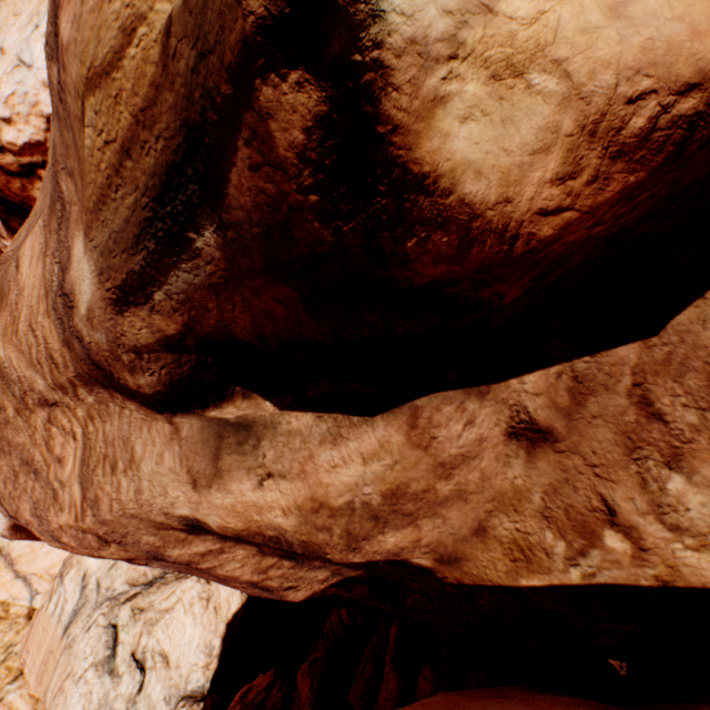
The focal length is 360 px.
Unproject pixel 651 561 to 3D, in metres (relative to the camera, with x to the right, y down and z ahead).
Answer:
(2.59, 1.81, 3.10)

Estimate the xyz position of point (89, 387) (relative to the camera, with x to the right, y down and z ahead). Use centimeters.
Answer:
(-347, 43, 464)

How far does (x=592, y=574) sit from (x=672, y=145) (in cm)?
361

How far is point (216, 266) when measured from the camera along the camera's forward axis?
2.54m

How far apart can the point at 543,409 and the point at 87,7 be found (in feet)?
16.1

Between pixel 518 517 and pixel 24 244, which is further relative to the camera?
pixel 24 244

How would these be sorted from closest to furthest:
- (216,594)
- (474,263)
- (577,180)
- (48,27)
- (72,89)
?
(577,180), (474,263), (72,89), (48,27), (216,594)

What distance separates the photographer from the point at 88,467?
488 centimetres

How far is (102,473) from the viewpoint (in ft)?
15.6

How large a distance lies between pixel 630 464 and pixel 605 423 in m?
0.39

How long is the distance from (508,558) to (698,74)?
3884mm

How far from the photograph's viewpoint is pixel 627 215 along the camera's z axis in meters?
1.66

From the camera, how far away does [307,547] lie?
12.8ft

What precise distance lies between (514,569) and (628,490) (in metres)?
1.34

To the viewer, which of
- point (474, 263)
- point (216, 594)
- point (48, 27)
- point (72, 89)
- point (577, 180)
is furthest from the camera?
point (216, 594)

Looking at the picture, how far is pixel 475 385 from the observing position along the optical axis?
356 centimetres

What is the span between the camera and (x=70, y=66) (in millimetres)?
3010

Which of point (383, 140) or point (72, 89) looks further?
point (72, 89)

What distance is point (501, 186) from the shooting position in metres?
1.52

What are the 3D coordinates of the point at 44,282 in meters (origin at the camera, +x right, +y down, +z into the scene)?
(-3.85, -0.90, 4.41)

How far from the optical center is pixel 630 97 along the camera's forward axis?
1299mm

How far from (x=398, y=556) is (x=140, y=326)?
11.5 ft

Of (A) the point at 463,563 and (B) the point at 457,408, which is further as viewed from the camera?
(A) the point at 463,563
